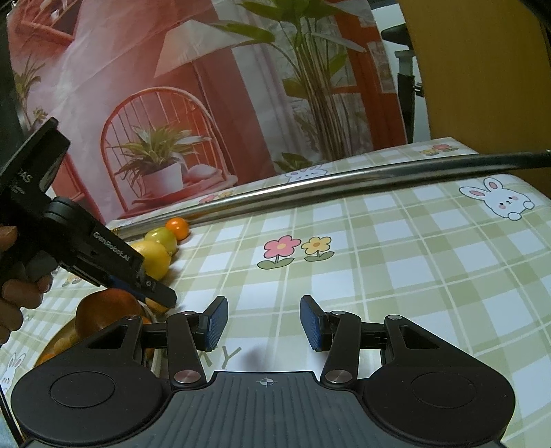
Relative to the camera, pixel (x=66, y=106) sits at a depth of 60.1 cm.
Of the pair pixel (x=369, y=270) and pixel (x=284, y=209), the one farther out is pixel (x=284, y=209).
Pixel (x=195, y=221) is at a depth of 41.0 cm.
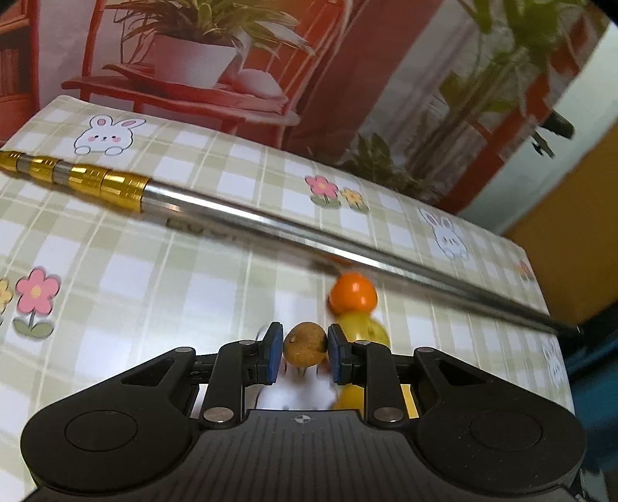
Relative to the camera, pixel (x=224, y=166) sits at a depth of 28.3 cm.
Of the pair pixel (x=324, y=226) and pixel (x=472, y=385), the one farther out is pixel (x=324, y=226).
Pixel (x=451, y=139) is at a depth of 51.8 cm.
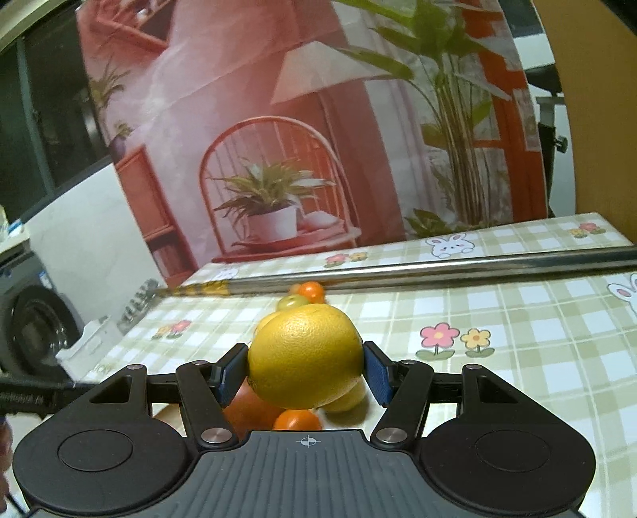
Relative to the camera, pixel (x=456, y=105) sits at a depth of 51.5 cm.
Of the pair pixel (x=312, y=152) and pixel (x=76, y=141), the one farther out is pixel (x=76, y=141).
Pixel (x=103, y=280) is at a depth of 131.4 cm.
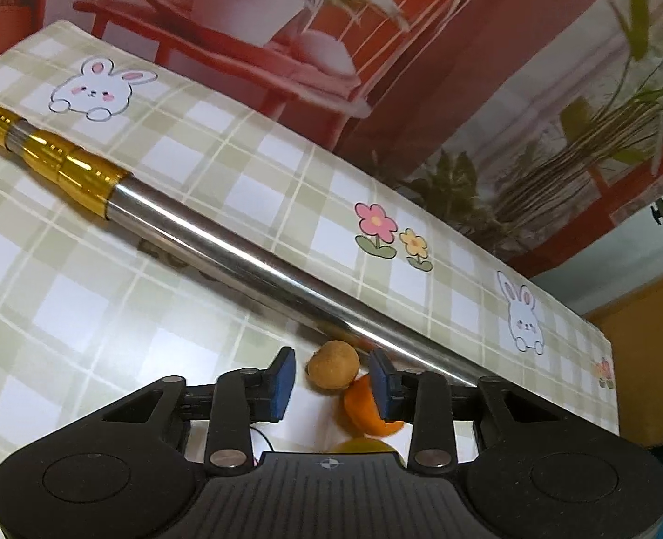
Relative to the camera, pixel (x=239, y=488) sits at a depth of 4.9 cm.
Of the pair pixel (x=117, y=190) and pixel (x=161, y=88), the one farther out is pixel (x=161, y=88).
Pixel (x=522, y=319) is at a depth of 33.3 cm.
